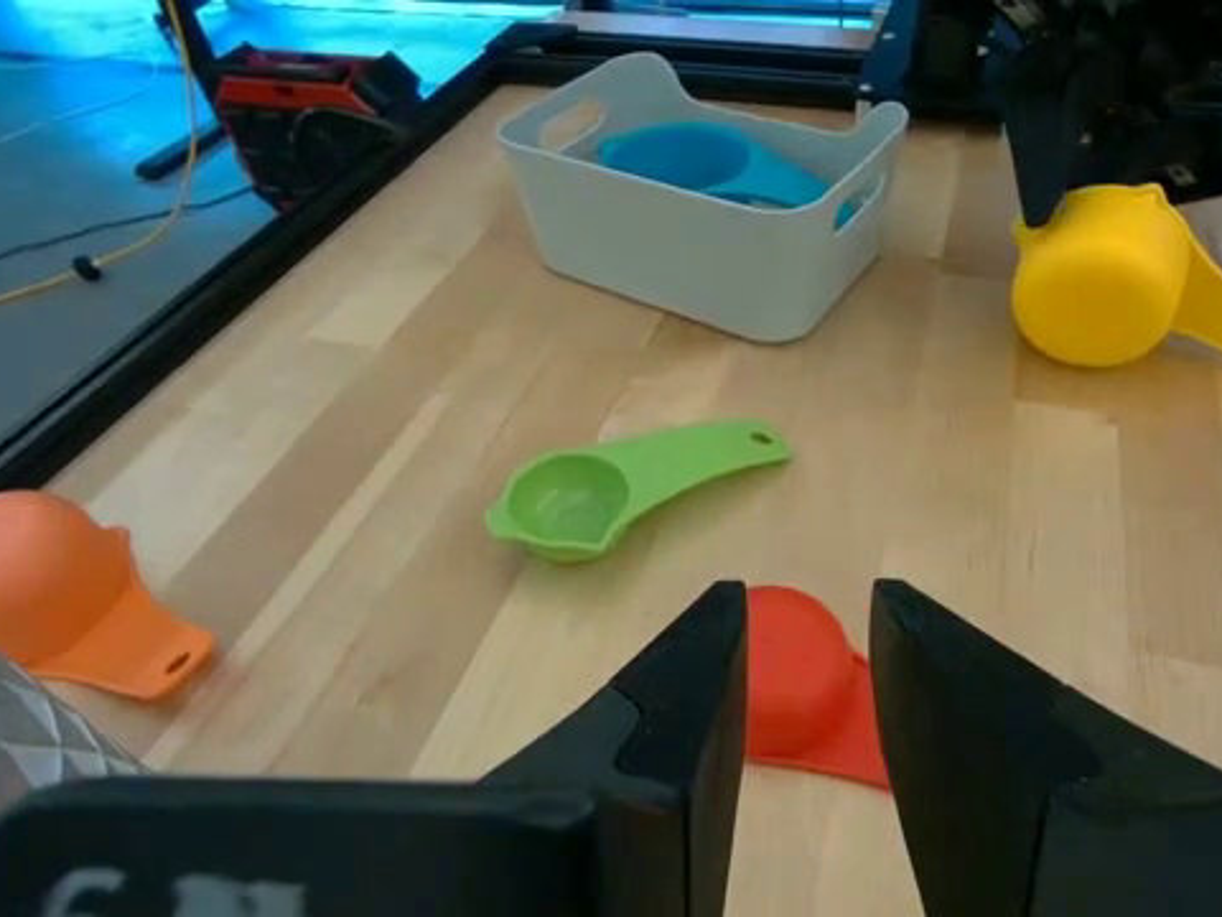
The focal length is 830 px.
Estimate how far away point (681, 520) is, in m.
0.352
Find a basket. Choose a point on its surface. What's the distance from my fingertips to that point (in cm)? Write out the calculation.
Where the fingertips would meet: at (804, 611), depth ≈ 11.0 cm
Basket: at (698, 217), depth ≈ 38.8 cm
Forward = object depth − fingertip depth = 38.8 − 11.0 = 27.8 cm
Right of the fingertips ≈ -2.4 cm
Down from the fingertips ≈ -13.6 cm
Total distance = √(forward² + right² + down²) = √(27.8² + (-2.4)² + (-13.6)²) = 31.0 cm
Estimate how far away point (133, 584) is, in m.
0.334
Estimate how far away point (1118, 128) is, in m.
0.387
